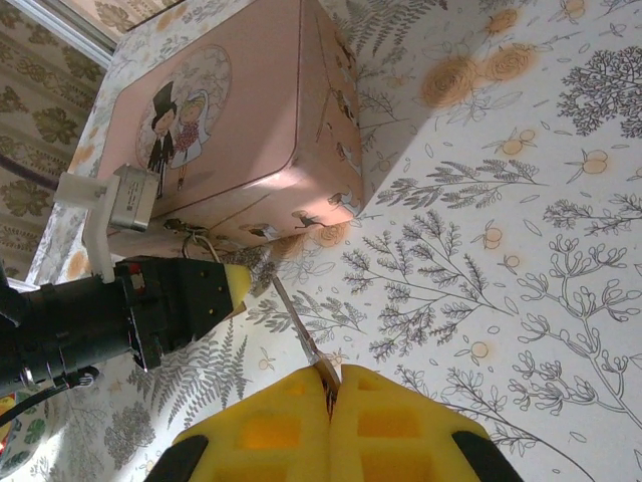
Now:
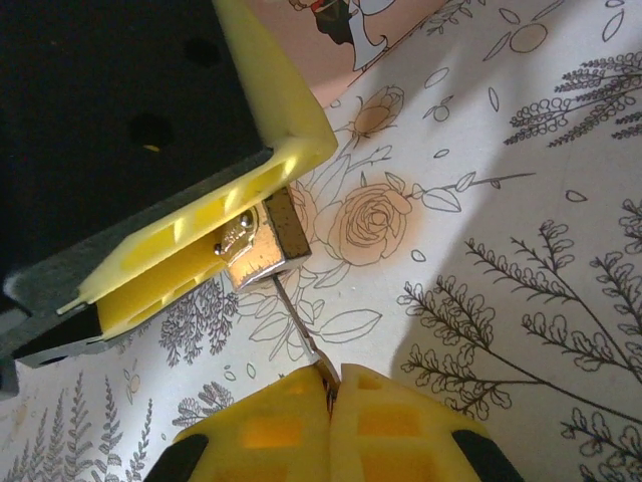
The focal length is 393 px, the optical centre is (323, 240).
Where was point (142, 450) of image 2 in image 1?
[230, 334]
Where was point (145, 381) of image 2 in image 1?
hidden
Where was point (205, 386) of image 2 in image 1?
[261, 301]
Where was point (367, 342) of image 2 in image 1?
[330, 273]
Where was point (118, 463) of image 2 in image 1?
[216, 343]
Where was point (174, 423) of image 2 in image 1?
[246, 319]
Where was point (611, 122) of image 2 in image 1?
[403, 200]
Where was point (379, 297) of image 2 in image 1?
[334, 257]
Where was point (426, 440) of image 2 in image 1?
on the gripper
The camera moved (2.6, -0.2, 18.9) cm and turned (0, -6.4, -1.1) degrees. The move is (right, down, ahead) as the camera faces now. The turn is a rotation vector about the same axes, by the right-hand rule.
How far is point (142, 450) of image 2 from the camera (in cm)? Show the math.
Same point in image 1: (230, 334)
Lens distortion: small
Without the rotation = (230, 334) rotated by (0, 6.4, 1.1) degrees = (274, 331)
Parallax in x = 274 - 142 = 132 px
Pixels from centre = 274 - 323 = -49 px
Depth = (focal length * move right - pixels from centre * move ahead) / parallax = (393 * 2.6 - (-49) * 18.9) / 132 = (1021.8 - (-926.1)) / 132 = 1947.9 / 132 = 14.8 cm
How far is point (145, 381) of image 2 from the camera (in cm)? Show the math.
Same point in image 1: hidden, so can't triangulate
Estimated depth ≈ 16.2 cm
